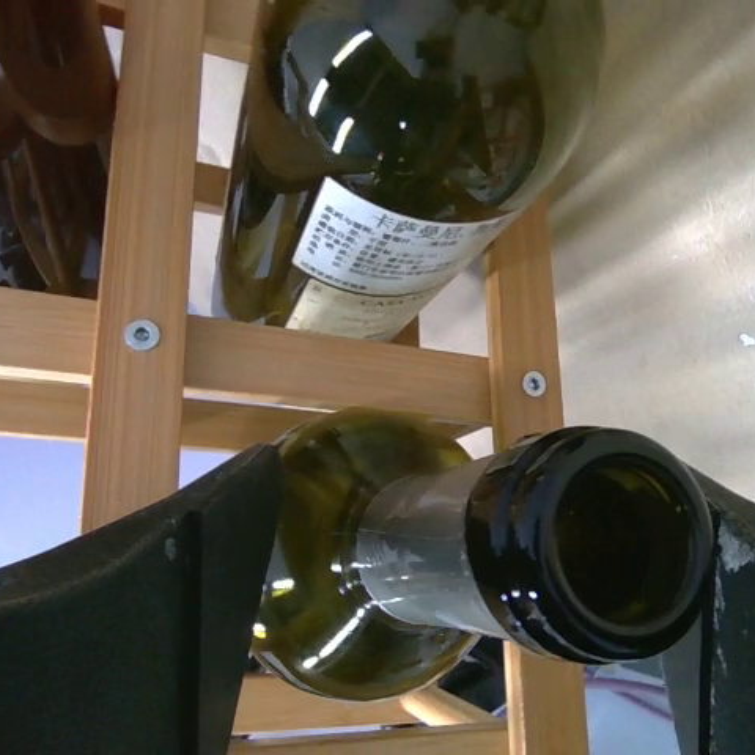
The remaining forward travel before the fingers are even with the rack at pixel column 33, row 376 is 0.9in.
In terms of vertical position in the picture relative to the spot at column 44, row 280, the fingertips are further down.
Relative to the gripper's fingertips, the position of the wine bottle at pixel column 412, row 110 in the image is higher.
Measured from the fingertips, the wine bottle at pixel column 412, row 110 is 2.8in away.
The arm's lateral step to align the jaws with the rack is 4.0in left.
